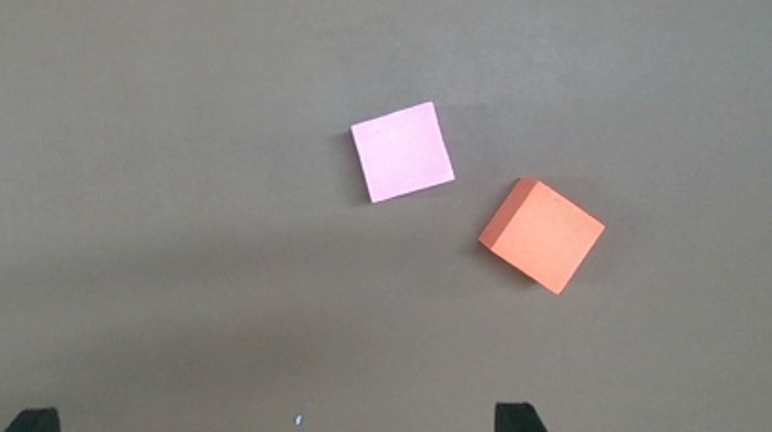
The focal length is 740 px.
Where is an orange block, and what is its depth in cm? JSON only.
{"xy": [543, 234], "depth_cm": 53.4}
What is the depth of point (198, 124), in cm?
60.6
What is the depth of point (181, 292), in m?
0.61
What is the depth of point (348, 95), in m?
0.60
